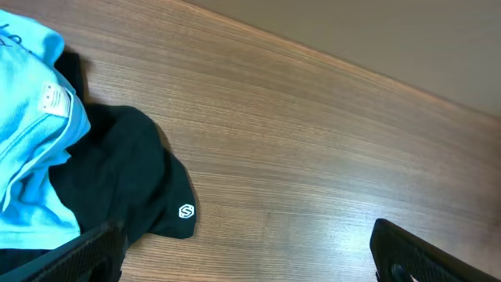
- Which way, and how far, should the hand shift sideways to be centered on the logo?
1) right: 7.8 cm 2) left: 7.8 cm
- 2
- Estimate how far the white label at (55,104) sits to the left or right of the gripper tips.
1) left: 17.3 cm 2) right: 17.3 cm
- 1
- By how much, and which way, is the fabric at (44,122) off to the side of the gripper?
1) right: 18.3 cm 2) left: 18.3 cm
- 2
